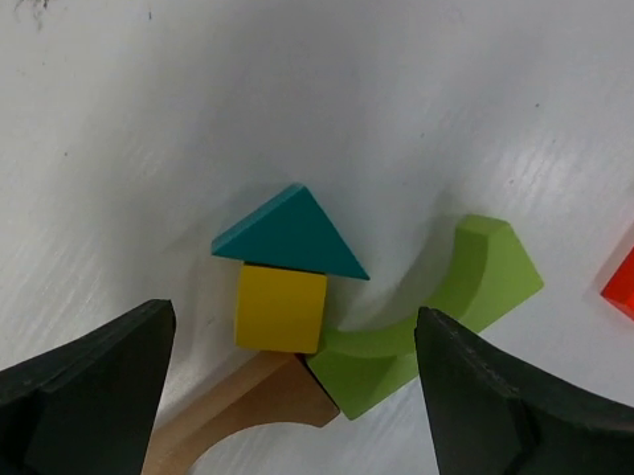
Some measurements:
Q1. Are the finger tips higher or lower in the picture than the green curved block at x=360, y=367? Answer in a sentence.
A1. The finger tips are higher in the picture.

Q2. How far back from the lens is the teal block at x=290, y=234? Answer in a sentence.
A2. Seen from the camera, the teal block at x=290, y=234 lies at a depth of 148 mm.

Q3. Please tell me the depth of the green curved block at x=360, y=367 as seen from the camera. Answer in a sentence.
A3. In camera coordinates, the green curved block at x=360, y=367 has a depth of 158 mm.

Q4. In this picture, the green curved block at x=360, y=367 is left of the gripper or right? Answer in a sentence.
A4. To reach the green curved block at x=360, y=367, the hand has to go right.

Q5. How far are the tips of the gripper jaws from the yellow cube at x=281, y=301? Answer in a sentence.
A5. The Euclidean distance from the gripper fingertips to the yellow cube at x=281, y=301 is 6 mm.

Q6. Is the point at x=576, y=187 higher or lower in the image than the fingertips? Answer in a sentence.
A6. The point at x=576, y=187 is higher in the image.

